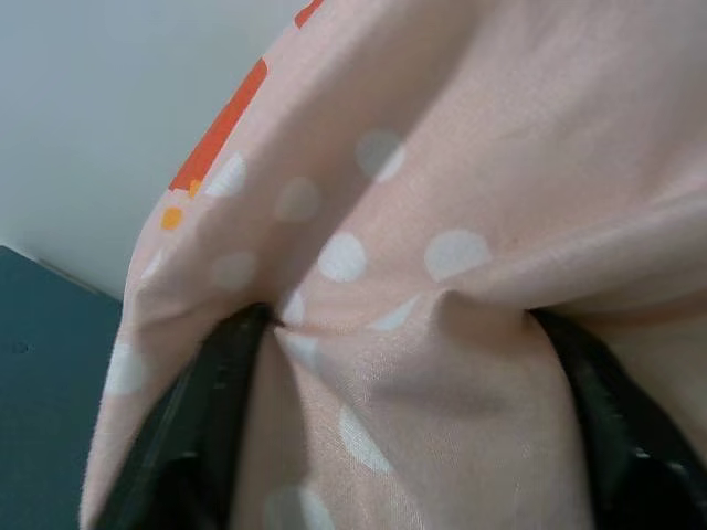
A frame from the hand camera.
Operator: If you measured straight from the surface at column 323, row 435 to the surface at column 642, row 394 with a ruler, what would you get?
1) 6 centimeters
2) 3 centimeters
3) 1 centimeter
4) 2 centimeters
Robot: 1
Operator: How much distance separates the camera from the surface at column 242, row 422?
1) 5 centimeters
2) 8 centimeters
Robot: 2
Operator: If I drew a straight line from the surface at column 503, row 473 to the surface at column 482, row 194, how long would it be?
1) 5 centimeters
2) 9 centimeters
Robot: 1
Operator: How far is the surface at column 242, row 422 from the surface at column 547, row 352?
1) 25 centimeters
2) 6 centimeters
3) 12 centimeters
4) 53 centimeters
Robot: 2
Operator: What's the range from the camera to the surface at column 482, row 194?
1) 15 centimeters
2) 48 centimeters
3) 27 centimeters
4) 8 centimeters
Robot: 4
